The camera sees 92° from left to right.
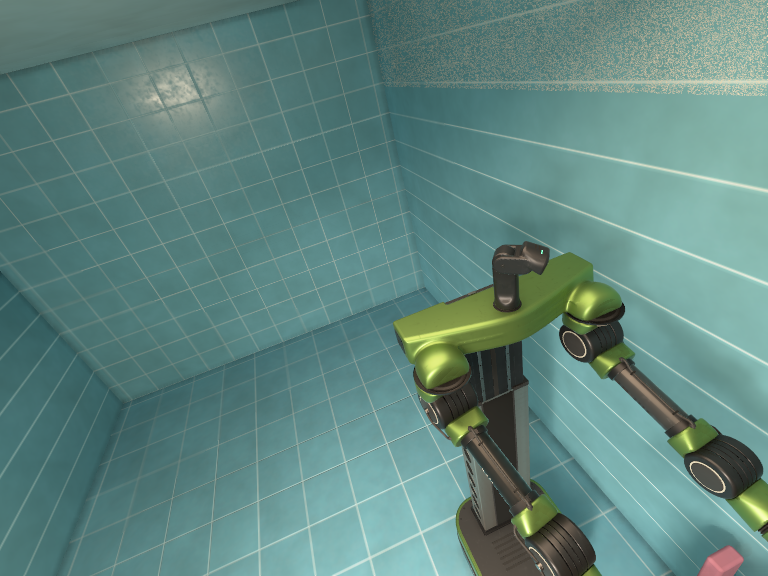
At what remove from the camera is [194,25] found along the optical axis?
2.397m

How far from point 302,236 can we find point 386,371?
139.3 centimetres

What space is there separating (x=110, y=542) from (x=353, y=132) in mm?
3349

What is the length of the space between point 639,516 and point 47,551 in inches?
133.17

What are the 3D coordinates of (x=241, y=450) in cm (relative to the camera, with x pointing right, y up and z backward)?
(-106.1, -121.0, -275.8)

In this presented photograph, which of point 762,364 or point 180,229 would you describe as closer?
point 762,364

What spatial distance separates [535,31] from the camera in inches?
50.89

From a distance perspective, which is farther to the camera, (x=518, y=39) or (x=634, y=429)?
(x=634, y=429)

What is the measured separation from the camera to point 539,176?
5.088 ft

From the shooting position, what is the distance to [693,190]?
3.219 ft

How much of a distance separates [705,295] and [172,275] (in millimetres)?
3393

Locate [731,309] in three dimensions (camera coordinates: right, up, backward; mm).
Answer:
(937, -58, -999)

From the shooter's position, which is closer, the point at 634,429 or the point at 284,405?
the point at 634,429

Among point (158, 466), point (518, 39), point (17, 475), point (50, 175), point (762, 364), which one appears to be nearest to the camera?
point (762, 364)

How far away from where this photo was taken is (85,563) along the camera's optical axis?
2.317 m

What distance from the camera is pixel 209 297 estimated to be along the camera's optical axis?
330.2cm

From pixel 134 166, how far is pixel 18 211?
32.75 inches

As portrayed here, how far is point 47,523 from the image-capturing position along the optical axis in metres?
2.361

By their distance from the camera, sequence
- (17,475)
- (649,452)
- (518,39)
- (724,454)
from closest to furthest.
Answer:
(724,454), (518,39), (649,452), (17,475)

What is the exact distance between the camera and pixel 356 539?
2.073m

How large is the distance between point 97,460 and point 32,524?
2.315 ft

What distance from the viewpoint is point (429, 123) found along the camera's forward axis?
238.9 centimetres

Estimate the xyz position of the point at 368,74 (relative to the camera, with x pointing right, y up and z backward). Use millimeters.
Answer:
(-120, 1653, -2868)
